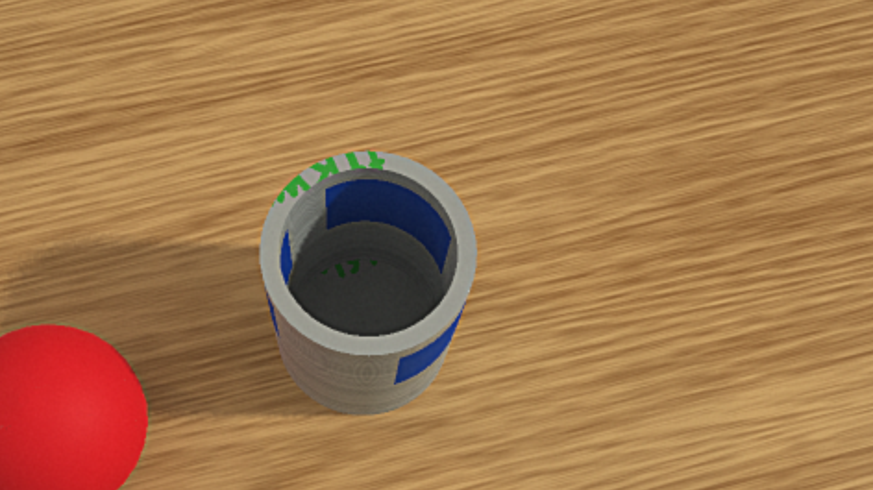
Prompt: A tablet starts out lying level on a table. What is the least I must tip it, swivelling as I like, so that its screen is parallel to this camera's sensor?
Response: 21°

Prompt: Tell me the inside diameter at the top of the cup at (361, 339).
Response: 4.5 centimetres

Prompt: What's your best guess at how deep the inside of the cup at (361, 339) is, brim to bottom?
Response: 6.9 centimetres

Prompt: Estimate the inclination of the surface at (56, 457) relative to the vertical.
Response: 53°

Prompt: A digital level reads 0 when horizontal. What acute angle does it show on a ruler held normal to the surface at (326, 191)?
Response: 1°

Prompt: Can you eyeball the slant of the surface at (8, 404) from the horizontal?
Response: 9°

